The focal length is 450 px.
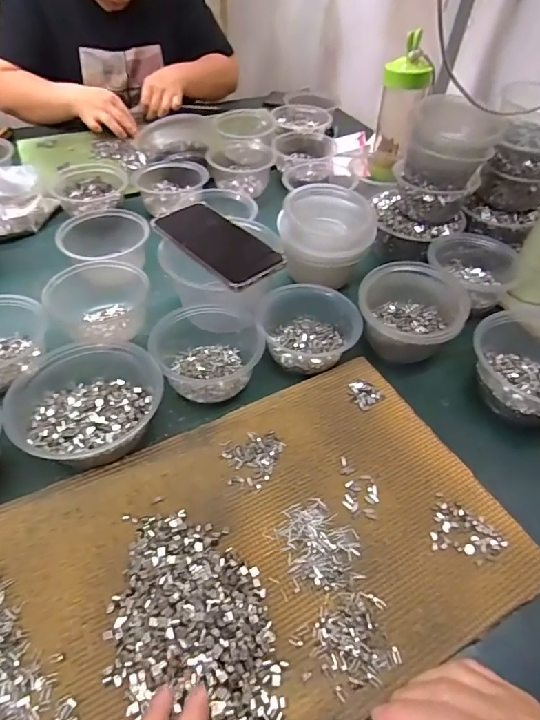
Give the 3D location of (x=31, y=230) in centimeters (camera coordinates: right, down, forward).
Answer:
(-35.4, -19.2, 66.9)

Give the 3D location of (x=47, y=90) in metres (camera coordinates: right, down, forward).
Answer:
(-0.419, -0.508, 0.848)

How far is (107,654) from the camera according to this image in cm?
31.3

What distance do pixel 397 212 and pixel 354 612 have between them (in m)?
0.498

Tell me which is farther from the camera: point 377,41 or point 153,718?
point 377,41

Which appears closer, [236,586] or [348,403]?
[236,586]

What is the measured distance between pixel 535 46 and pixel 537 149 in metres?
0.253

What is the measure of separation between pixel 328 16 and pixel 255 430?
1.127m

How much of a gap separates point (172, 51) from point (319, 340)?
2.704ft

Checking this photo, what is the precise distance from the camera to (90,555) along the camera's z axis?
36.1cm

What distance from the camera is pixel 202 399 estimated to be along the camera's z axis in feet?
1.527

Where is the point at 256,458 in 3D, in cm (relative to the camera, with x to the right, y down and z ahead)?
(-1.3, 9.2, 42.2)

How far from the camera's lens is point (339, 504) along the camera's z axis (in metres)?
0.395

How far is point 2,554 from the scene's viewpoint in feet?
1.179

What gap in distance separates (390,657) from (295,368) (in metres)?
0.271

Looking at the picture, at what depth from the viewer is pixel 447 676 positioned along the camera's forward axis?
11.26 inches

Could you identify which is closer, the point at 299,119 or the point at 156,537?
the point at 156,537

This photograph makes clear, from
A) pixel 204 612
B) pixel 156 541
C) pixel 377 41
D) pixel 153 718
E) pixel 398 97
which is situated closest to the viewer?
pixel 153 718

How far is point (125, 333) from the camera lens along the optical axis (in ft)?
1.778

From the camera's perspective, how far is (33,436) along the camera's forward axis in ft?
1.318

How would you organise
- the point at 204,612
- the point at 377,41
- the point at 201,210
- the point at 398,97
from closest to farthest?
the point at 204,612
the point at 201,210
the point at 398,97
the point at 377,41

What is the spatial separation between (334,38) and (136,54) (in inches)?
19.05

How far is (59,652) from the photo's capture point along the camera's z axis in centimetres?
31.3
